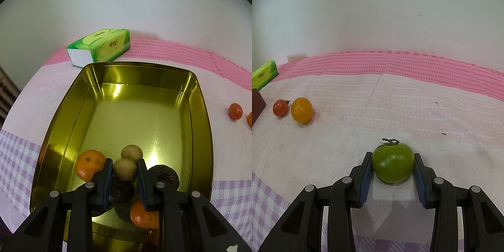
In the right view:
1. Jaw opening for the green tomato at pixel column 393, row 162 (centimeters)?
3.6 cm
